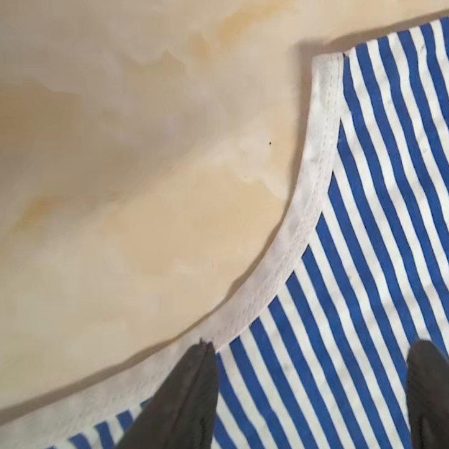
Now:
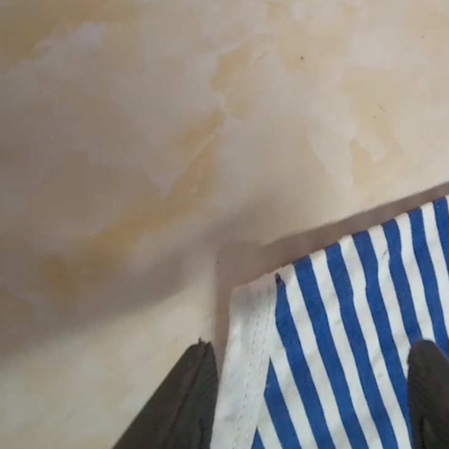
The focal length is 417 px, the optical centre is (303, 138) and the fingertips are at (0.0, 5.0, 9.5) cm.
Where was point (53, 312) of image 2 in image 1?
[198, 71]
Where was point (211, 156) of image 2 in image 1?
out of view
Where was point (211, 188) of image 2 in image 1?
out of view
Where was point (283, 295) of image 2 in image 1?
[348, 70]
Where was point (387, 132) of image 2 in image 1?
out of view
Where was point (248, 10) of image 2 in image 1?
out of view
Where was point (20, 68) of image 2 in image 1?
out of view
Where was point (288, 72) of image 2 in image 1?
out of view
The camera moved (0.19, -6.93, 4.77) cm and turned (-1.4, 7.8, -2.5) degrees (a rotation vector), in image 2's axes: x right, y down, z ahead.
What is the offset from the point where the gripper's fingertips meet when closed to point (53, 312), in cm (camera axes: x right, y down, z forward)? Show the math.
Same point in image 1: (198, 71)
Lens distortion: small
Without the rotation = (198, 71) rotated by (1.4, -7.8, 2.5) degrees = (138, 51)
Parallax in y = 51 − 312 = -261 px
Pixels from centre = 51 − 138 = -87 px
Depth = (focal length × move down − pixels from centre × move ahead) / parallax = (417 × (-6.93) − (-87) × 4.77) / (-261) = (-2889.81 − (-414.99)) / (-261) = -2474.82 / (-261) = 9.5 cm
Right of the camera ≈ -5.7 cm
Down from the camera ≈ 3.7 cm
From the fingertips = (right, down, depth) − fingertips = (-5.7, 3.7, 9.5) − (0.0, 5.0, 9.5) = (-5.7, -1.3, 0.0) cm
If I closed now, would that point be between the fingertips? no
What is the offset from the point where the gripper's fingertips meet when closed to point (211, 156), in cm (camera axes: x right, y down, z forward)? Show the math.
Same point in image 1: out of view, so can't triangulate
Depth ≈ 11.0 cm
Right of the camera = (x − centre x) × depth / focal length = (211 − 303) × 11.0 / 417 = -2.4 cm
Down from the camera = (y − centre y) × depth / focal length = (156 − 138) × 11.0 / 417 = 0.5 cm
From the fingertips = (right, down, depth) − fingertips = (-2.4, 0.5, 11.0) − (0.0, 5.0, 9.5) = (-2.4, -4.5, 1.5) cm
If I closed now, would that point be between the fingertips? no
